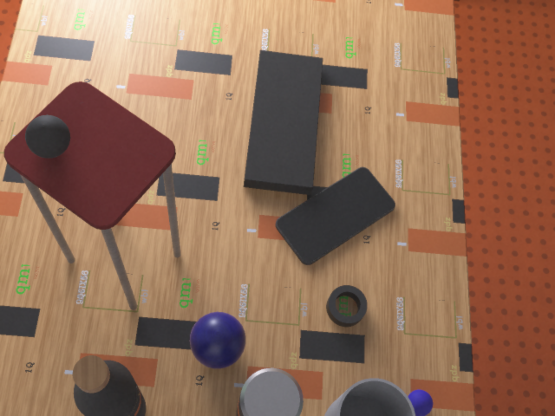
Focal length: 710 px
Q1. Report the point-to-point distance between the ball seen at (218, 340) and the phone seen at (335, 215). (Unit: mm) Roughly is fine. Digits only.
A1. 246

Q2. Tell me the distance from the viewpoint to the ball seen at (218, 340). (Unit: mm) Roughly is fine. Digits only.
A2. 805

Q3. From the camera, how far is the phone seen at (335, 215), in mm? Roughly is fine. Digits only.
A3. 945

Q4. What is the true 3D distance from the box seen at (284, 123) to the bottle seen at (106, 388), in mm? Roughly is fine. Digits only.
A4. 469

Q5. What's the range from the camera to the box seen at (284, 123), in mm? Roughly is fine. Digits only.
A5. 976

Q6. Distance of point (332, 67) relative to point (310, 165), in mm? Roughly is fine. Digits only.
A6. 184

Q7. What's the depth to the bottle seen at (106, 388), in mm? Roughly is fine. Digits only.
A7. 640

